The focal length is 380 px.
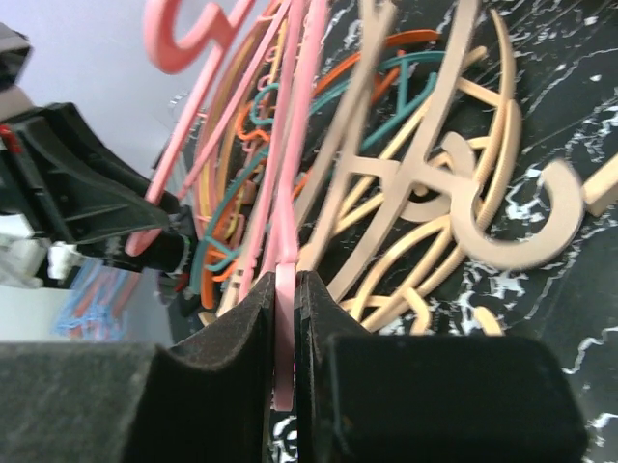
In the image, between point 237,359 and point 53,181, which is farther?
point 53,181

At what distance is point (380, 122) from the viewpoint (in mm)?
390

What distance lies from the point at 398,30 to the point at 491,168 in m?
0.220

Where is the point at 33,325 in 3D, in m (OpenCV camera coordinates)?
(-0.870, 0.285, 1.182)

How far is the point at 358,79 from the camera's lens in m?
0.364

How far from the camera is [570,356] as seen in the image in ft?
0.747

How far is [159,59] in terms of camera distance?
0.187 m

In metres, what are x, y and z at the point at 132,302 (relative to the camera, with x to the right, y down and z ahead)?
(-0.339, 0.129, 0.723)

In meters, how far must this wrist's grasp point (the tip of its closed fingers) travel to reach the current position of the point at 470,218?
0.172

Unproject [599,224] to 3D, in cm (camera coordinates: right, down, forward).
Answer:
(18.1, -0.7, 23.5)

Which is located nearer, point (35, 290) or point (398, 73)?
point (398, 73)

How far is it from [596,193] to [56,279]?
3.992 feet

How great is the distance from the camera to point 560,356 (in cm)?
23.1

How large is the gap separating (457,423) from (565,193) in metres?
0.247

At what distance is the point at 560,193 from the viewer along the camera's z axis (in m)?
0.229

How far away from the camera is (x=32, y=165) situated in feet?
0.893

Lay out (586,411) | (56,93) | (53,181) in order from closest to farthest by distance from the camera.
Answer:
(586,411), (53,181), (56,93)

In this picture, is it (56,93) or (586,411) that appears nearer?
(586,411)

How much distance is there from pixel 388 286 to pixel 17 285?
3.849ft

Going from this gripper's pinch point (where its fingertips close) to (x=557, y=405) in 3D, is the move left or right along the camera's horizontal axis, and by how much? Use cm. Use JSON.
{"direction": "right", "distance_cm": 2.8}

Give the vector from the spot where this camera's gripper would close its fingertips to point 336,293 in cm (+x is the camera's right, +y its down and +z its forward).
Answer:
(3.2, 3.5, 18.4)

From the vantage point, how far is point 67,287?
1083mm

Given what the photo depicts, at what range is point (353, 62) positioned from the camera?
41.8cm

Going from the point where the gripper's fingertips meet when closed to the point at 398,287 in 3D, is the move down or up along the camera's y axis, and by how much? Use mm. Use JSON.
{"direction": "down", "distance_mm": 28}

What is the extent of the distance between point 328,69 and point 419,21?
12.6 centimetres

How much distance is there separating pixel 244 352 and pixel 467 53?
0.304m

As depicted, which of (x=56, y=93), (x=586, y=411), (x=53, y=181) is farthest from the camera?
(x=56, y=93)
